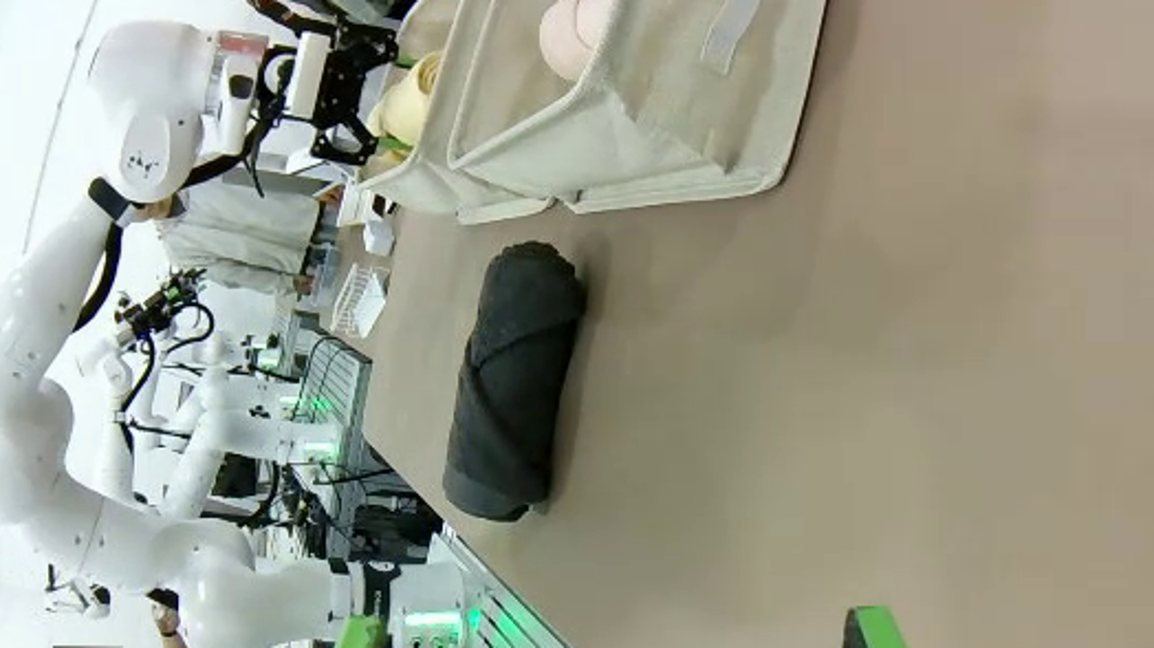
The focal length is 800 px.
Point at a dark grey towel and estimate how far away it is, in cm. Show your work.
Location: (534, 296)
Endpoints: (488, 519), (541, 244)
Size in the image = sqrt((541 - 488)^2 + (519 - 244)^2) = 280 px
Actual size ≈ 21.0 cm
Depth = focal length * actual size / size in the image = 800 * 21.0 / 280 = 60.0 cm
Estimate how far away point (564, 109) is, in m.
0.391
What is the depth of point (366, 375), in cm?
209.3
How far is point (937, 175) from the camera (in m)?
0.340
